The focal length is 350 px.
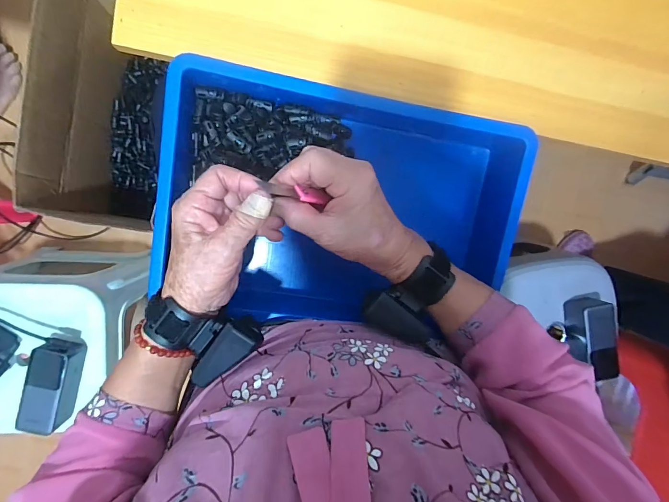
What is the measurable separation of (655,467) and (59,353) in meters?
1.137

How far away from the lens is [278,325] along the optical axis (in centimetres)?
35.5

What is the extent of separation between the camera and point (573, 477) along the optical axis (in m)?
0.231

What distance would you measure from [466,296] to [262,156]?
0.828 ft

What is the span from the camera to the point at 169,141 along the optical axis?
0.328 m

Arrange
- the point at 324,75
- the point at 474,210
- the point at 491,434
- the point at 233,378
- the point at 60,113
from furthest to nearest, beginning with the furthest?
the point at 60,113 > the point at 474,210 > the point at 324,75 > the point at 233,378 > the point at 491,434

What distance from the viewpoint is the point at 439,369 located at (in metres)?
0.320

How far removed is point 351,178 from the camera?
0.279m

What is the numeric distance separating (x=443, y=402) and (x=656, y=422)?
30.88 inches

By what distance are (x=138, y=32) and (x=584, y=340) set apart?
0.747m

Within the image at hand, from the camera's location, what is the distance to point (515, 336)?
322 mm

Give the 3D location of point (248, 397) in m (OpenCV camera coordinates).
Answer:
(-0.070, 0.119, 0.285)

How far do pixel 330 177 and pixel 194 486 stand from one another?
0.238m

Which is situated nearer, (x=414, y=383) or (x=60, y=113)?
(x=414, y=383)

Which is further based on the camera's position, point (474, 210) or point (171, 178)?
point (474, 210)

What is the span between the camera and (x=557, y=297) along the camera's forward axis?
632mm

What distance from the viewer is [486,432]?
0.267 metres

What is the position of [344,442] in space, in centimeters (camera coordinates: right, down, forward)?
(0.7, 13.5, 24.8)

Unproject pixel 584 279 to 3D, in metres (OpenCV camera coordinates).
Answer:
(0.445, 0.051, 0.626)

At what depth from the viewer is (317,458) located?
24.3cm

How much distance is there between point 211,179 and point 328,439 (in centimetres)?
22.6

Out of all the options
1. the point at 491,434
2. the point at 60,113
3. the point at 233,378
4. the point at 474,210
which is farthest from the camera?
the point at 60,113

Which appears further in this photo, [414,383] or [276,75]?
[276,75]
